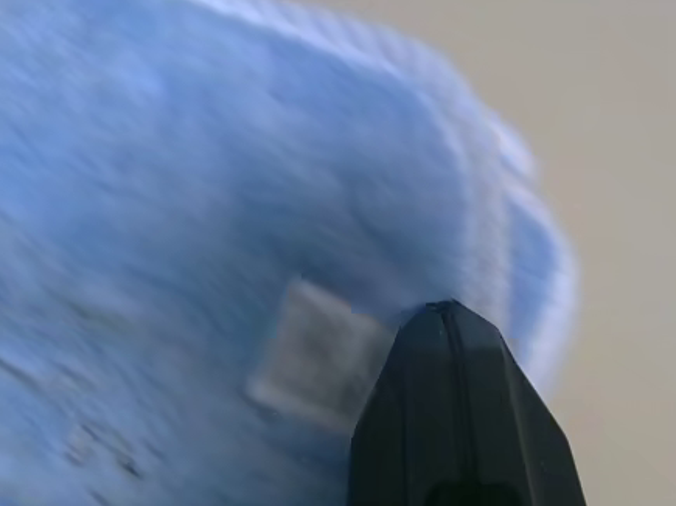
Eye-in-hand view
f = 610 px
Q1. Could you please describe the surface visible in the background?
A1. A plain beige surface

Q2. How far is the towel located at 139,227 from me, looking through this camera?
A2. 5.8 inches

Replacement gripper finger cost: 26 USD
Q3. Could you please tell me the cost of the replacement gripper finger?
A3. 26 USD

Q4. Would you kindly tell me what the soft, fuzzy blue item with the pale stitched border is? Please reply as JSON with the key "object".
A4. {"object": "towel"}

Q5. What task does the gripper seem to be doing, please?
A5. Handling a cloth, perhaps to fold it

